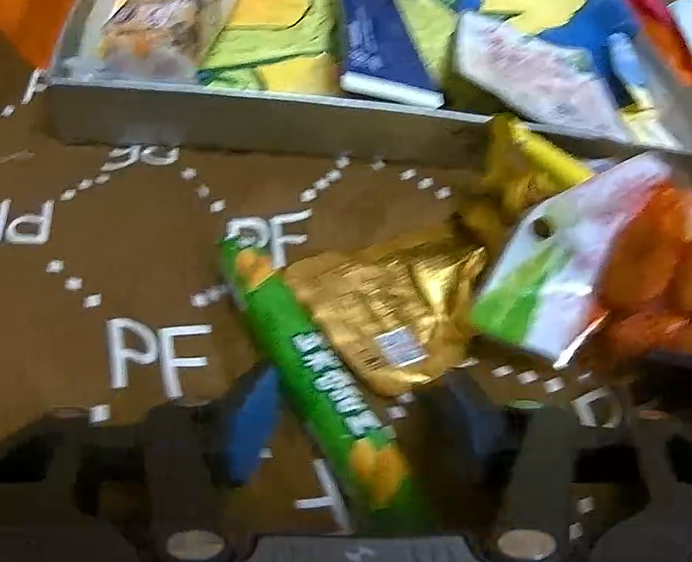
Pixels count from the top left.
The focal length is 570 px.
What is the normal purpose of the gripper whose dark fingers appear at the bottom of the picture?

It is used for grasping and holding objects.

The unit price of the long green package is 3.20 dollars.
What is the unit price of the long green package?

The unit price of the long green package is 3.20 dollars.

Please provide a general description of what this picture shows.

A gripper is positioned over several colourful packages, including a long green one and a shiny gold one, with a container of further packets behind them.

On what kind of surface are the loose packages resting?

A brown surface with white markings

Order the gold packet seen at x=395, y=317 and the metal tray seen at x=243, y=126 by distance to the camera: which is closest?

gold packet

